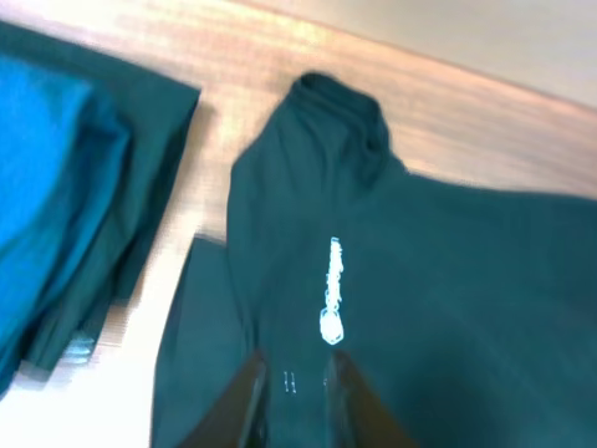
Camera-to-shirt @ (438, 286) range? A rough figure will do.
Approximately 45 cm.
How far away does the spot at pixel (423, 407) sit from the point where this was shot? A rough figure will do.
About 42 cm from the camera.
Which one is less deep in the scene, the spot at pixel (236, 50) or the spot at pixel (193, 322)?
It looks like the spot at pixel (193, 322) is nearer.
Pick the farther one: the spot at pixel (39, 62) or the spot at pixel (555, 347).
The spot at pixel (555, 347) lies farther out.
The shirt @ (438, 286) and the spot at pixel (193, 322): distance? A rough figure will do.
Around 26 cm, point to point.
